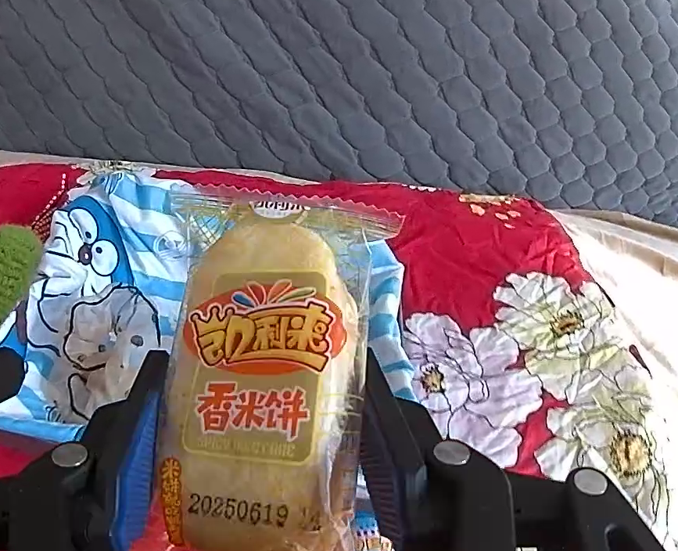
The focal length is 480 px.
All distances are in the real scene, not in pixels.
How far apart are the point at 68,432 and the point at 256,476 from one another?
0.757ft

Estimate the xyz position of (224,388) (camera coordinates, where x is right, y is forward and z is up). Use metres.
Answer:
(-0.023, 0.093, -0.023)

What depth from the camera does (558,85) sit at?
2.004 ft

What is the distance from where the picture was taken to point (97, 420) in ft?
0.270

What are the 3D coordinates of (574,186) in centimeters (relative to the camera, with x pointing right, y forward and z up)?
(37.8, 68.9, 13.1)

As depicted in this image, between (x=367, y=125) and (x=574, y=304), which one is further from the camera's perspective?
(x=367, y=125)

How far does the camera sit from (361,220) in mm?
117

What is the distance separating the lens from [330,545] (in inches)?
3.35

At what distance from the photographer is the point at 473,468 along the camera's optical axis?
0.253ft

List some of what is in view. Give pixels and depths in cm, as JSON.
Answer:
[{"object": "yellow rice-cracker packet", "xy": [260, 396], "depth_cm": 9.2}]

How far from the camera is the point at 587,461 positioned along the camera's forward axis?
0.313 m

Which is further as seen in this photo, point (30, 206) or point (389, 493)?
point (30, 206)

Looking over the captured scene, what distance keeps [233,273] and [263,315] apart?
1.3 centimetres

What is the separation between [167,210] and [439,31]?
42.2 centimetres

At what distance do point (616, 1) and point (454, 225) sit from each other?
45.1 cm

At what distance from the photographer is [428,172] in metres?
0.664

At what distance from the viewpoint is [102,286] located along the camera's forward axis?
400 mm
